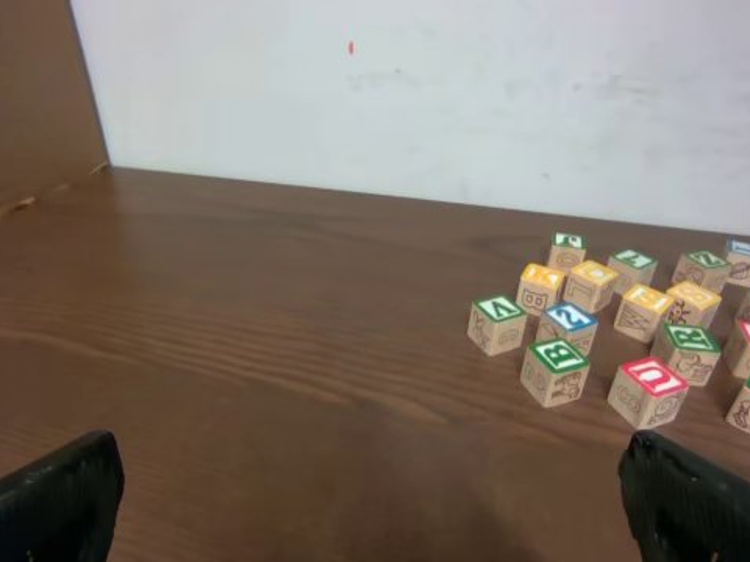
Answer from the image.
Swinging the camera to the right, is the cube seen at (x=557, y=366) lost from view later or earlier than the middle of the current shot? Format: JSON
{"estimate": "later"}
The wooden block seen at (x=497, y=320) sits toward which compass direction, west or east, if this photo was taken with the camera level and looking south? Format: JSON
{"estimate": "west"}
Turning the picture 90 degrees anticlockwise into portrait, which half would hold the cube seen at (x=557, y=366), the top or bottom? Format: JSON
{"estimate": "top"}
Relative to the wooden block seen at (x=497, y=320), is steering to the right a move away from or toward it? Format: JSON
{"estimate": "toward"}
